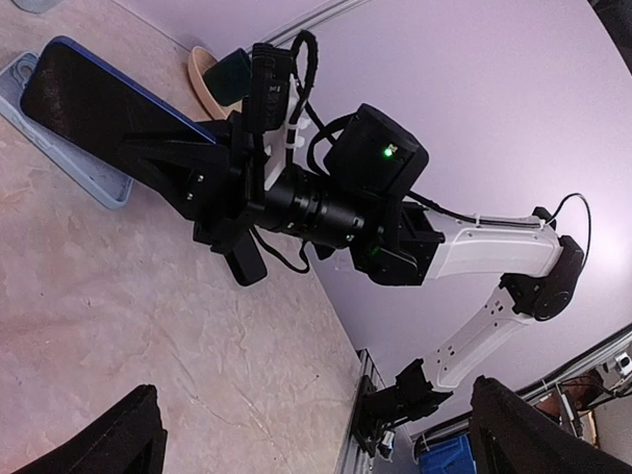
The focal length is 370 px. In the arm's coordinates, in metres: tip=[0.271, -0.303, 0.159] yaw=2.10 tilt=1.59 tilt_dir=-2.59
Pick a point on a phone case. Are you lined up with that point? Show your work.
Phone case: pixel (105, 182)
Spot straight below the gripper: (54, 466)
Offset right in the picture ≈ -0.093 m, after correcting for the viewing angle (in raw pixels, the point is right of the landing spot)
Offset up in the picture ≈ 0.203 m
Picture right, in the arm's axes = (cos(yaw), sin(yaw)) = (cos(2.10), sin(2.10)) = (-0.505, 0.863)
Picture up, in the arm's axes = (-sin(yaw), cos(yaw)) = (-0.863, -0.505)
Move = offset right * picture right + offset up * picture up = -0.093 * (-0.505, 0.863) + 0.203 * (-0.863, -0.505) = (-0.128, -0.183) m
New position = tip + move = (0.271, -0.303) + (-0.128, -0.183) = (0.143, -0.486) m
Distance to move = sqrt((-0.128)^2 + (-0.183)^2) = 0.223 m
Lined up (within 0.02 m)? 0.223 >= 0.02, so no
